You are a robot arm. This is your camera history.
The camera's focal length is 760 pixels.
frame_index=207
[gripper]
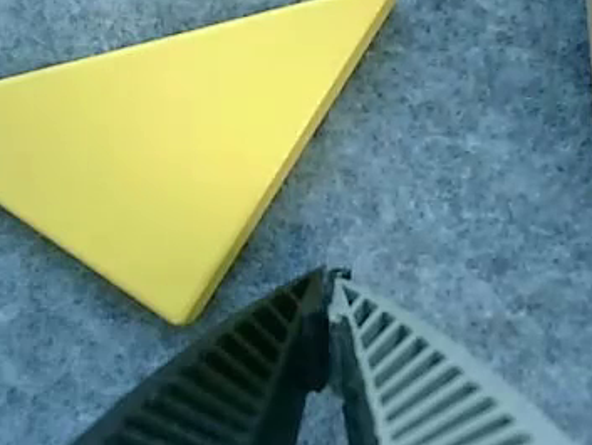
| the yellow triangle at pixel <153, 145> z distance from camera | 12.6 centimetres |
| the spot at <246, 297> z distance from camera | 13.2 centimetres |
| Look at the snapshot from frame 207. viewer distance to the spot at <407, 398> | 9.2 centimetres |
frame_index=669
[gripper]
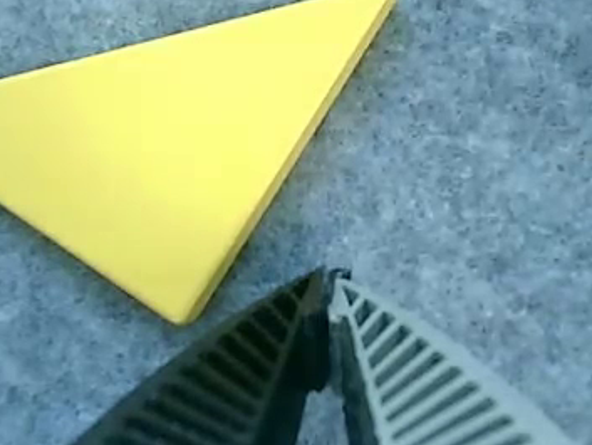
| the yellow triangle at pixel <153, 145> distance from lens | 12.6 centimetres |
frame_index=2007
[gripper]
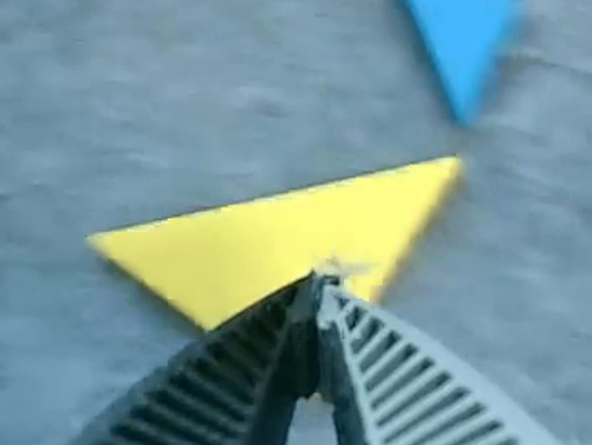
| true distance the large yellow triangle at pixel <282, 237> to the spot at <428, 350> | 8.9 centimetres |
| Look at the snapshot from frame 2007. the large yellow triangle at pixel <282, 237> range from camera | 18.6 centimetres |
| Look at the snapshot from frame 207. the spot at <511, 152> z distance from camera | 12.4 centimetres |
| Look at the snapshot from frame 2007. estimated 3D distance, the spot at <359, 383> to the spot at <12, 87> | 16.1 centimetres |
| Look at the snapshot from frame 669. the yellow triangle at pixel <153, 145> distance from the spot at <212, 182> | 1.2 centimetres |
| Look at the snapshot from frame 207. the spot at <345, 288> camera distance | 12.1 centimetres |
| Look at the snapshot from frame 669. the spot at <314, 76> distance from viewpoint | 12.2 centimetres |
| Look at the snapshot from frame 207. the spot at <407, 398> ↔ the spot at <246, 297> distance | 4.6 centimetres |
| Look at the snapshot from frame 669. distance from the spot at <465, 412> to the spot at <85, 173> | 7.3 centimetres |
